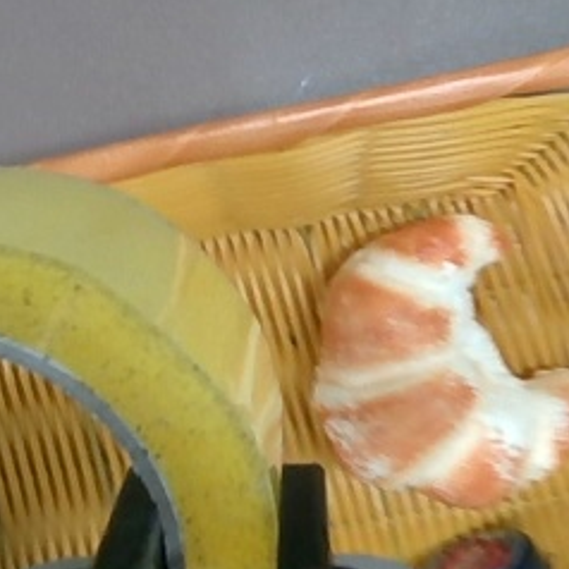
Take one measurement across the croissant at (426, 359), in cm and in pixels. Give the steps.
True span: about 9.5 cm
Edge pixels: (356, 249), (514, 497)
Span in pixels = sqrt((514 - 356)^2 + (497 - 249)^2) = 294 px
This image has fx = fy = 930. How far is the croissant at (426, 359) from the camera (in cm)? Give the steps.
Distance from the camera = focal length * true span / span in pixels = 930 * 9.5 / 294 = 30.1 cm
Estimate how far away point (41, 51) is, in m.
0.338
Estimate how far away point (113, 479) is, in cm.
33.5
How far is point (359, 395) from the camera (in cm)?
29.2
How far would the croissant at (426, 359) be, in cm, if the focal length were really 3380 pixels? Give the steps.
Distance from the camera = focal length * true span / span in pixels = 3380 * 9.5 / 294 = 109.2 cm
